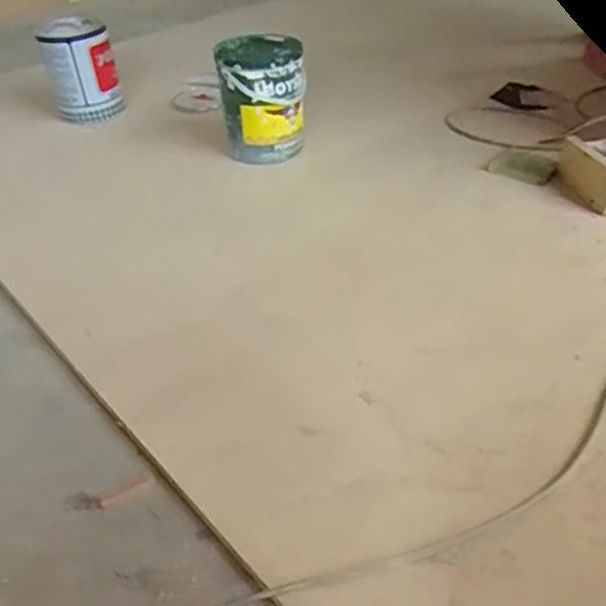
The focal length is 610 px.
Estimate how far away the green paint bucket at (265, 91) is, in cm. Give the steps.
Opposite edges: (259, 33), (259, 164)
Real size ~ 24.1 cm
Apparent size = 164 - 33 = 131 px
Depth = focal length * real size / apparent size = 610 * 24.1 / 131 = 112.2 cm
